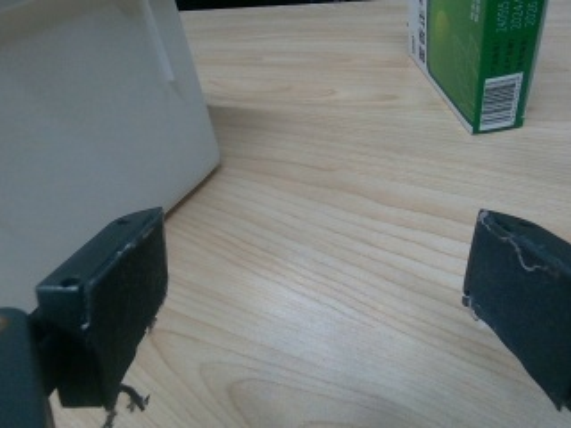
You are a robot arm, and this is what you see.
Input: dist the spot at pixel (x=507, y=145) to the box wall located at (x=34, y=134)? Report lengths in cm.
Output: They're about 22.7 centimetres apart.
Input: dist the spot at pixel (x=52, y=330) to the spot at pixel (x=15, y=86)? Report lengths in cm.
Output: They're about 11.4 centimetres apart.
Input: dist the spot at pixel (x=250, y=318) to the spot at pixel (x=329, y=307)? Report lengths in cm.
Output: They're about 3.2 centimetres apart.
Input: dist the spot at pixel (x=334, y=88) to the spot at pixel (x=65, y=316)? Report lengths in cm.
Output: They're about 28.4 centimetres apart.
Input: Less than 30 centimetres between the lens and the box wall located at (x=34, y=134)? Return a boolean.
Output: true
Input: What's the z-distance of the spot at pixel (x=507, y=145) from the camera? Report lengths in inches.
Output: I'd say 8.4 inches.
